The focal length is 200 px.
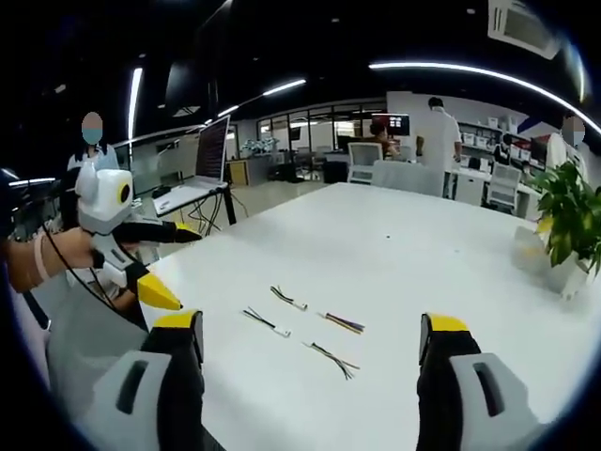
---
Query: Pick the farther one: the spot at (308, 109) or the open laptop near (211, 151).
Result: The spot at (308, 109)
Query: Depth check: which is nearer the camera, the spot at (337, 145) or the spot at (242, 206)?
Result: The spot at (242, 206)
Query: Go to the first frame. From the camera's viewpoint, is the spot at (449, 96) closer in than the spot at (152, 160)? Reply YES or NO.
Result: YES
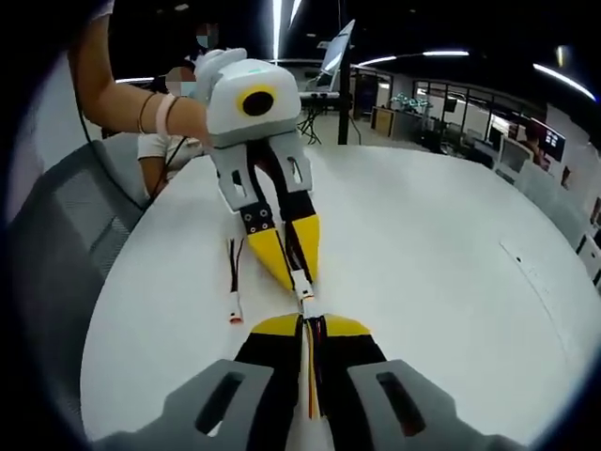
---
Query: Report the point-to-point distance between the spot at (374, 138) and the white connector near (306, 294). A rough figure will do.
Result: 4.7m
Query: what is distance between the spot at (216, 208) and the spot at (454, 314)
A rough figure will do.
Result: 0.3m
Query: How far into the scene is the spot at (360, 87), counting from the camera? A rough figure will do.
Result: 4.7m
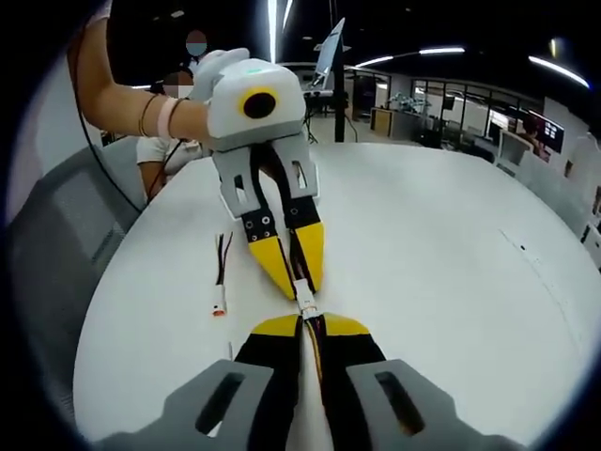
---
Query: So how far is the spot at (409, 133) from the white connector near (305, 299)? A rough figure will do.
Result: 5.4m
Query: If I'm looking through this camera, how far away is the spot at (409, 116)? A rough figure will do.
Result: 3.9m
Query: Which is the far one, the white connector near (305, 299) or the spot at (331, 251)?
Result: The spot at (331, 251)
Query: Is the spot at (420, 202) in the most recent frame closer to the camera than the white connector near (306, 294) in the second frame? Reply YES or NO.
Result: NO
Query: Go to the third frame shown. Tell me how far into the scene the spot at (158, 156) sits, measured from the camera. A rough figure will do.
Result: 0.5m
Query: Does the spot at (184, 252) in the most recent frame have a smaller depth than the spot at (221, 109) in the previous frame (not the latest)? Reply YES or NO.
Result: NO
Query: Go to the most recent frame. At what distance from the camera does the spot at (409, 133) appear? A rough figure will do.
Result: 4.2m
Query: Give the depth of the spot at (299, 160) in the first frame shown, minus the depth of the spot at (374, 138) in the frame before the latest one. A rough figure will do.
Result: 1.5m
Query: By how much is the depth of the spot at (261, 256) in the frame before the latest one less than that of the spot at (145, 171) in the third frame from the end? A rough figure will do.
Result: 4.0m
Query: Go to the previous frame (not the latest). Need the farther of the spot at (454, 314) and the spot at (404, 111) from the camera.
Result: The spot at (404, 111)
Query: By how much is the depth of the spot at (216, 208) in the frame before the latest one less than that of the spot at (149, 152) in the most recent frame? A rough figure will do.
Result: 0.2m
